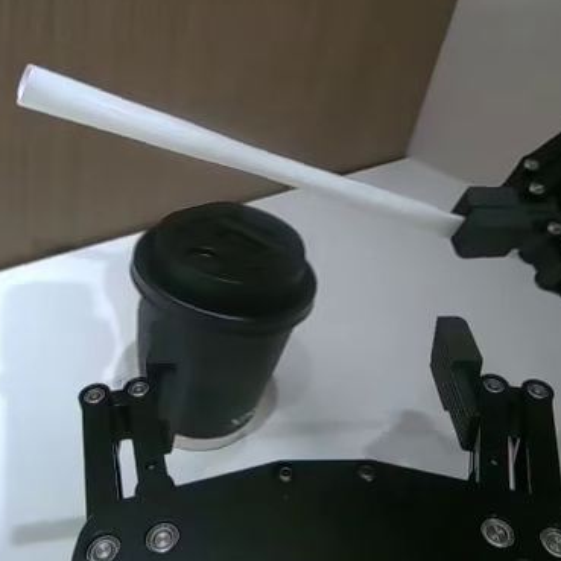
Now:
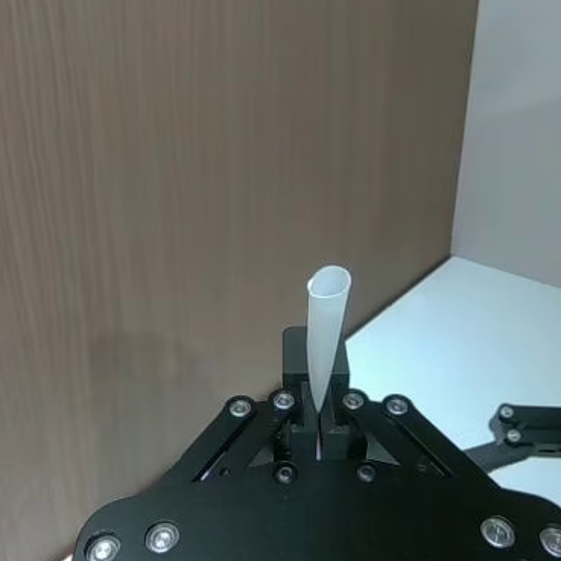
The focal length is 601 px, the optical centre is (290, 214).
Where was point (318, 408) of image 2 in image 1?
on the gripper
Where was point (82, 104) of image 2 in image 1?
out of view
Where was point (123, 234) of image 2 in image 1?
out of view
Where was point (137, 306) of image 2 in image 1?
[98, 22]
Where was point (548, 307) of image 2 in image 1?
hidden
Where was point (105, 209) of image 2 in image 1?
out of view
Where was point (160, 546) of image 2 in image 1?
on the gripper
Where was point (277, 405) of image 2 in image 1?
on the gripper
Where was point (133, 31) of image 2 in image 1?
out of view
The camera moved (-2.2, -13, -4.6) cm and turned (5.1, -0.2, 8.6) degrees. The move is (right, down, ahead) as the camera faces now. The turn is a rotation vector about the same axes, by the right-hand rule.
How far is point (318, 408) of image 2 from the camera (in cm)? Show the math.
Same point in image 1: it moves with the camera, so can't triangulate
Depth by eye ≈ 15.8 cm
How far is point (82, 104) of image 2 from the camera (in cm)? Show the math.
Same point in image 1: out of view, so can't triangulate
Depth by eye ≈ 34.1 cm
